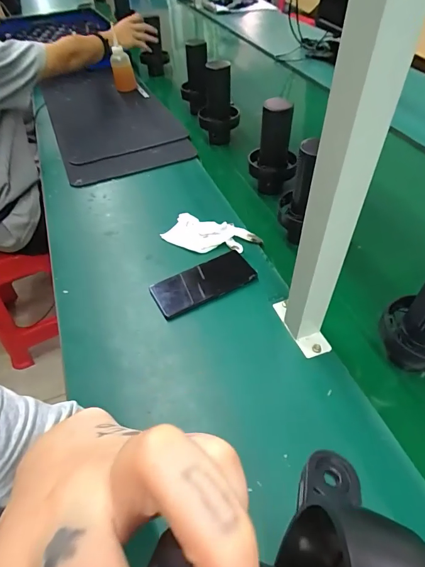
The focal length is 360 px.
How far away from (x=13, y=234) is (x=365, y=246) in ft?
2.765

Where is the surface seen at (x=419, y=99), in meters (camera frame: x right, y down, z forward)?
(0.646, -0.577, 1.120)

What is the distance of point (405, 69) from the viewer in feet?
0.856

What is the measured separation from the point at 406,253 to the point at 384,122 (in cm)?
51.3

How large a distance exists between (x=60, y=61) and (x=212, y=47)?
1266 mm

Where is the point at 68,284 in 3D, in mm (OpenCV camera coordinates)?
(-231, 2, 573)

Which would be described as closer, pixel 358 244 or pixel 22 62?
pixel 358 244

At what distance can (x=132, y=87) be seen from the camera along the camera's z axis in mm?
1014

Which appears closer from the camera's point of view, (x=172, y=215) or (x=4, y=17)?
(x=172, y=215)

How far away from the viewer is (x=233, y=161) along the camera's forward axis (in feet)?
2.920

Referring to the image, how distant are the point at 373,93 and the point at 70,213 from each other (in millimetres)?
582

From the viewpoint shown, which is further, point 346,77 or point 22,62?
point 22,62

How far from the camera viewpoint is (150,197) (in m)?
0.710

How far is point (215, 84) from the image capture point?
0.846 metres

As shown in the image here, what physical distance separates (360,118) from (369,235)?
42.7 cm

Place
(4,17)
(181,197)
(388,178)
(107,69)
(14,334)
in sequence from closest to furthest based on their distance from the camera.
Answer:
(181,197) < (388,178) < (107,69) < (14,334) < (4,17)

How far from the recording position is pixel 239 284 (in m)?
0.566

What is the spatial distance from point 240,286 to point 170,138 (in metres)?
0.489

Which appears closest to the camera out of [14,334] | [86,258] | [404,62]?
[404,62]

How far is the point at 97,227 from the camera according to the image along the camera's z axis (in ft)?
2.190

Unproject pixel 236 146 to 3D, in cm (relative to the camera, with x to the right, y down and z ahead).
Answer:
(5.8, -33.8, 88.1)

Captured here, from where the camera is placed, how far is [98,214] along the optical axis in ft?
2.276

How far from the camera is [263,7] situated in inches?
65.44
